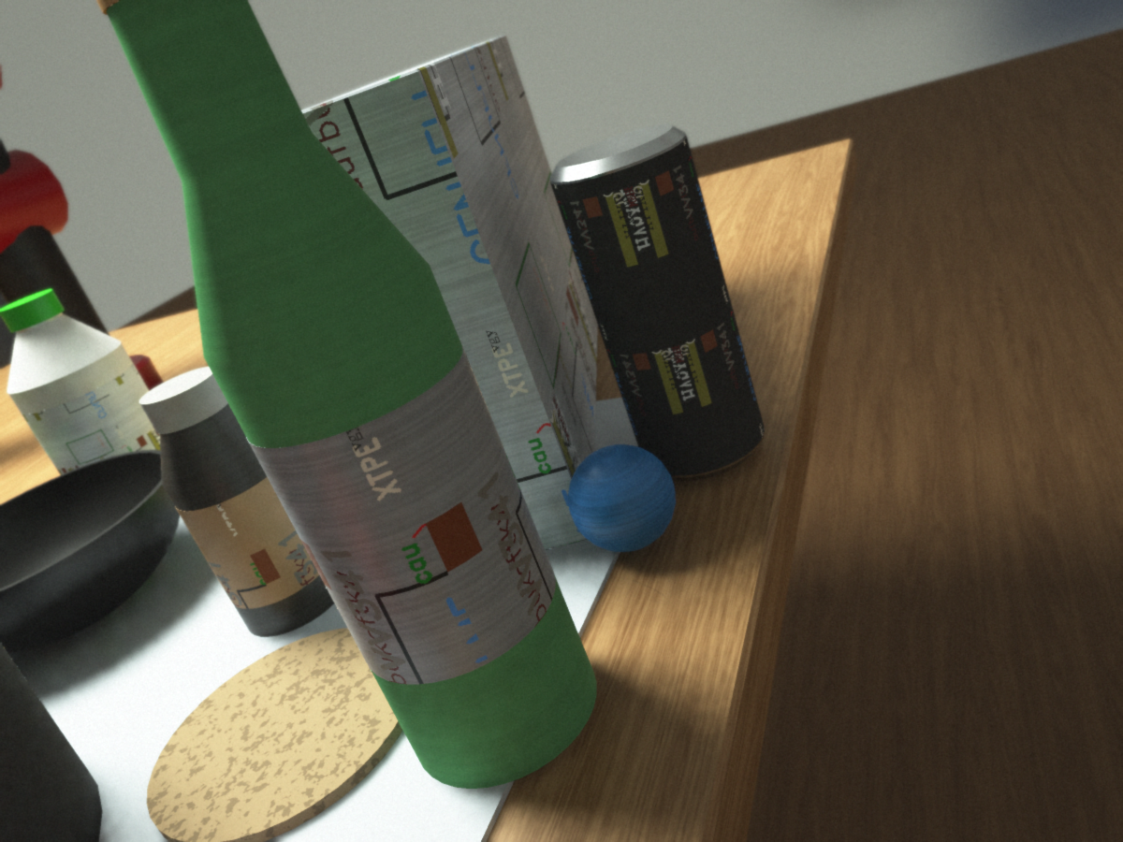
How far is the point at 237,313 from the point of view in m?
0.201

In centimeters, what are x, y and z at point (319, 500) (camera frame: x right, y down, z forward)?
(-5.9, 1.9, 21.7)

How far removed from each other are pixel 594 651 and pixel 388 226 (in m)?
0.155

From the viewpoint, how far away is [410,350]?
8.29 inches

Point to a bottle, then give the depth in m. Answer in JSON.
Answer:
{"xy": [74, 385], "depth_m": 0.500}

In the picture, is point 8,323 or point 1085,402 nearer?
point 8,323

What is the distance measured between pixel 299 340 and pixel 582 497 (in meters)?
0.145

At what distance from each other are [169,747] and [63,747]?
33 millimetres

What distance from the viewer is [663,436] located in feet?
1.174

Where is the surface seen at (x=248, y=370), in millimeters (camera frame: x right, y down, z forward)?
(-71, -11, 204)

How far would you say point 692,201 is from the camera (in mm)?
325

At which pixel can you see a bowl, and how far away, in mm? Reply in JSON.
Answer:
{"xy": [94, 565], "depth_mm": 394}

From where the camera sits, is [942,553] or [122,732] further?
[942,553]

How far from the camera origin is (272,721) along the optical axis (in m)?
0.308

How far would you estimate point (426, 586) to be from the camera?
0.741 feet

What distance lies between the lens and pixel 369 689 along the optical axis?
30.6cm

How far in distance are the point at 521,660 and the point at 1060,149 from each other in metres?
3.004

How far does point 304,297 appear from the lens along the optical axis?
0.198 m
